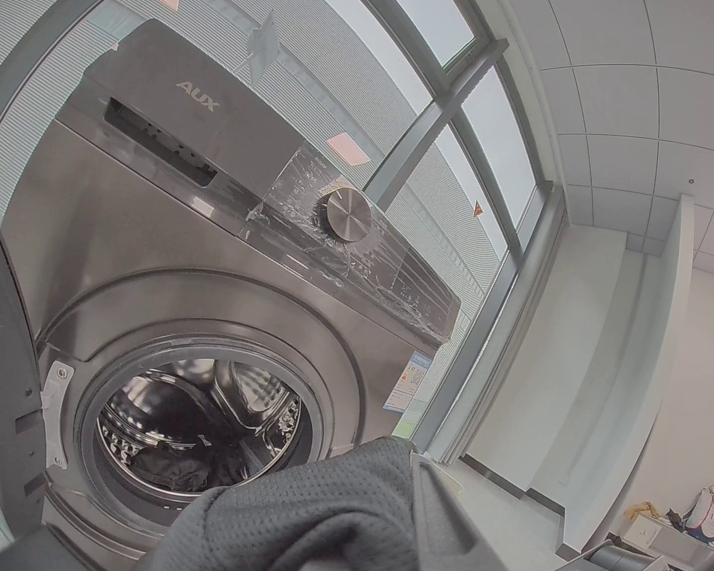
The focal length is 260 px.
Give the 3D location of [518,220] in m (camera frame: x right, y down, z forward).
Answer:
(1.497, -0.661, 2.138)

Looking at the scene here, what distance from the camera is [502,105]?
1.556 m

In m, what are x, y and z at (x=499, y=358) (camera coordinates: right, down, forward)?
(1.176, 0.593, 1.869)

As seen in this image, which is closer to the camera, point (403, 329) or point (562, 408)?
point (403, 329)

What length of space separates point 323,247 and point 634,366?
2932 mm

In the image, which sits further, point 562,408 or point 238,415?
point 562,408

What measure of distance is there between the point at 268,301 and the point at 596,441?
110.93 inches

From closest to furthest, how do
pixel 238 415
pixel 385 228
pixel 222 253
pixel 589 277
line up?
pixel 222 253 < pixel 385 228 < pixel 238 415 < pixel 589 277

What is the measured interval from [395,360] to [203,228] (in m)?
0.303

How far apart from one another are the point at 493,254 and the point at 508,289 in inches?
13.36

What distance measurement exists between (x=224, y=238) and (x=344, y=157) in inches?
42.07

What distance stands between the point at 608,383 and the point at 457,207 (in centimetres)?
215.8

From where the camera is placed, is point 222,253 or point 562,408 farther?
point 562,408

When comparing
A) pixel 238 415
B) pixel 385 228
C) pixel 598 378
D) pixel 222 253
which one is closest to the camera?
pixel 222 253

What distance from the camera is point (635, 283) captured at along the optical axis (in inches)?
68.23

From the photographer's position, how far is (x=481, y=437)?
6.517 feet

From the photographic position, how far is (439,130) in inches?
46.09

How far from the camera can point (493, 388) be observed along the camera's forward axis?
76.82 inches

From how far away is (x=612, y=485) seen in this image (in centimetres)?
76.0

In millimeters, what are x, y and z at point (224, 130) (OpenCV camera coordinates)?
(-118, -136, 202)

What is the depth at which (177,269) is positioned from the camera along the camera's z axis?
214 mm

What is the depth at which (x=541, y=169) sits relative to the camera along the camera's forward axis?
208.0 cm

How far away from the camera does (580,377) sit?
1.689 meters
